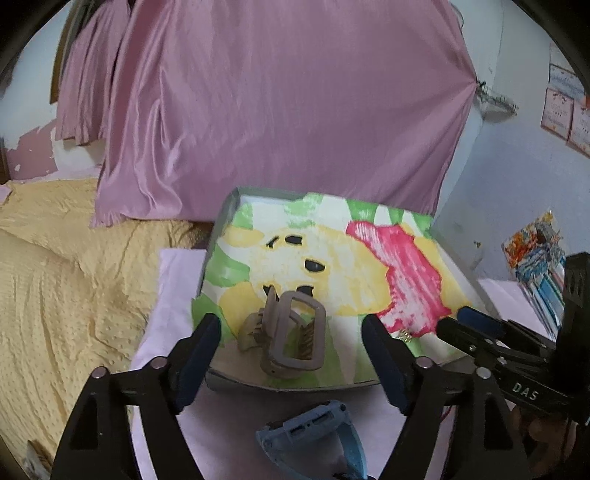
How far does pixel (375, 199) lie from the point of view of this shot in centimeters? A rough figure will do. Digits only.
98
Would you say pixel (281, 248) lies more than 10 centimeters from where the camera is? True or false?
True
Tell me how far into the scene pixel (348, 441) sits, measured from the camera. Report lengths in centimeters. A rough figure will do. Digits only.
11
